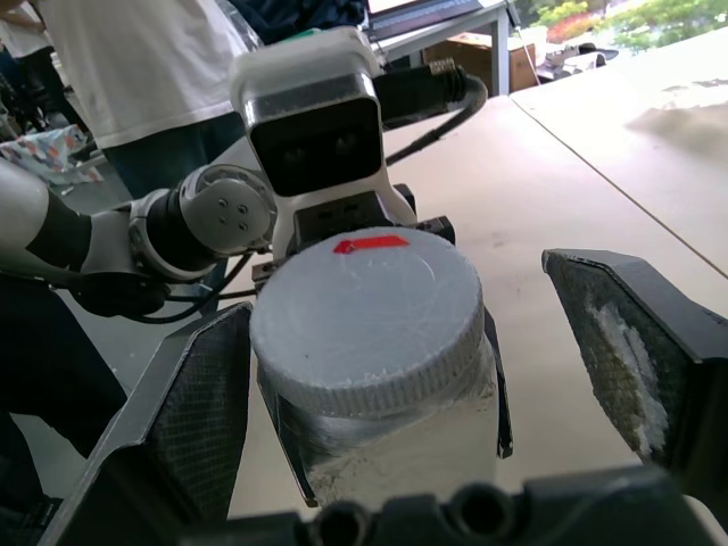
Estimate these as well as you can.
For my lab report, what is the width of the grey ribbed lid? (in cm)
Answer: 4.4
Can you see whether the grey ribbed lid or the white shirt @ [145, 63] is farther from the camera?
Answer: white shirt
